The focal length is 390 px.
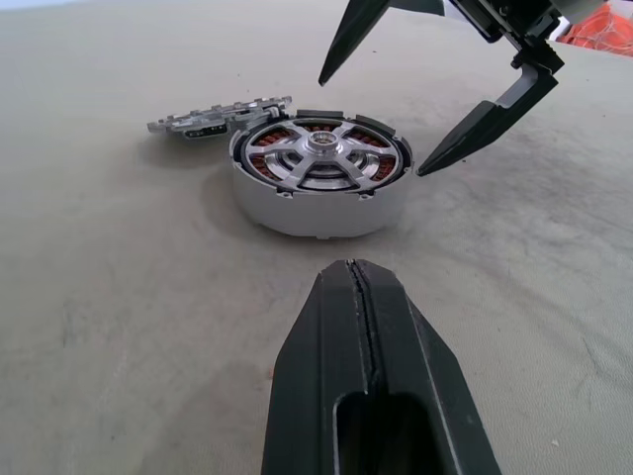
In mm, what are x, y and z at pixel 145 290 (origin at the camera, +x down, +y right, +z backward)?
(20, -66, -155)

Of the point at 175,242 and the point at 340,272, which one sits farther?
the point at 175,242

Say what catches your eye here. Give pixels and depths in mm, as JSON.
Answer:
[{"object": "motor housing", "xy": [318, 189], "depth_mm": 178}]

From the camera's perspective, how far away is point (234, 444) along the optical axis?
11.4 cm

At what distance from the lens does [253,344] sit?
14.0cm

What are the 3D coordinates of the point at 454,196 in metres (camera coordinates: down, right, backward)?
(-0.024, 0.079, -0.219)

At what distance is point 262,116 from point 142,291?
0.410 feet

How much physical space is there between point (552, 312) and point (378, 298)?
123mm

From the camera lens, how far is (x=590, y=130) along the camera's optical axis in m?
0.297

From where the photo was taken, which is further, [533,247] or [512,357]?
[533,247]

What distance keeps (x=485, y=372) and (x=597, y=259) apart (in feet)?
0.323

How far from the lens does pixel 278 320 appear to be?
0.148 m

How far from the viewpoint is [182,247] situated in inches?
6.86

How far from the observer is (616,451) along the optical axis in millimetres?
116

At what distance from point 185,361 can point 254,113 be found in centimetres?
15.6

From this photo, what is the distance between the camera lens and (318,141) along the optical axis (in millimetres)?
200

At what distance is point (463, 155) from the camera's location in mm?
202
